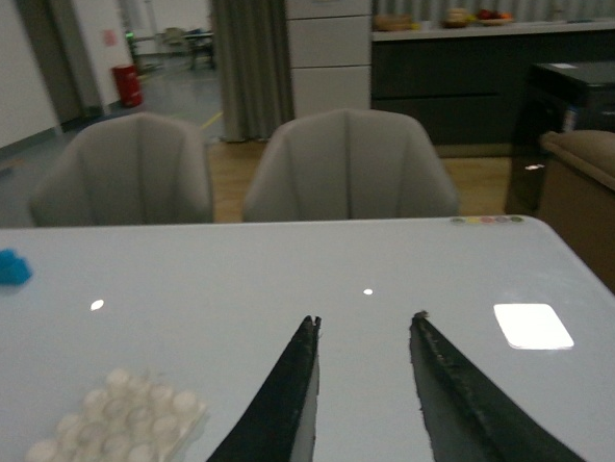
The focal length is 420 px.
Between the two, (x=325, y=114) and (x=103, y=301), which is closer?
(x=103, y=301)

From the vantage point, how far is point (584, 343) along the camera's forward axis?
515 millimetres

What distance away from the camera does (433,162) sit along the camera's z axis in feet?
3.072

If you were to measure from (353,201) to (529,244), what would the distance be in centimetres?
38.9

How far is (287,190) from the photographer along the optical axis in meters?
0.951

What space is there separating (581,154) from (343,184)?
916 mm

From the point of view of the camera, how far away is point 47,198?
0.986 meters

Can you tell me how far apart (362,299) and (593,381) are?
300 mm

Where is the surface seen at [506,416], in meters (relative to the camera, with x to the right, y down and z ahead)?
(0.032, 0.030, 0.066)

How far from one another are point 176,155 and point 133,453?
28.49 inches

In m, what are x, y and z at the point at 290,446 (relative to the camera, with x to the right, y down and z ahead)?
(-0.003, 0.035, 0.066)

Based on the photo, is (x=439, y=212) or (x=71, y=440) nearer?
(x=71, y=440)

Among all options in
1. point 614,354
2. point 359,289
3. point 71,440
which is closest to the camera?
point 71,440

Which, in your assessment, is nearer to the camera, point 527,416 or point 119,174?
point 527,416

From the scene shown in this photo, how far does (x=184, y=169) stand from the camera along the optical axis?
960mm

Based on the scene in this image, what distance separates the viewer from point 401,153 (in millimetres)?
954

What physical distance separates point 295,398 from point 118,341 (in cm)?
57.1

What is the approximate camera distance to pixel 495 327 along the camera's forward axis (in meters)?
0.553

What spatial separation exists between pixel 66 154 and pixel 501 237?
3.298ft

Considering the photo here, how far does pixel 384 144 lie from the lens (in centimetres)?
95.6

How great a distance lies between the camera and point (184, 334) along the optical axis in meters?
0.575

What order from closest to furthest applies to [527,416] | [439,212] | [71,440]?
[527,416] < [71,440] < [439,212]

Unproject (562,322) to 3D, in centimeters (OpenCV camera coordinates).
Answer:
(34.5, 12.3, 55.2)
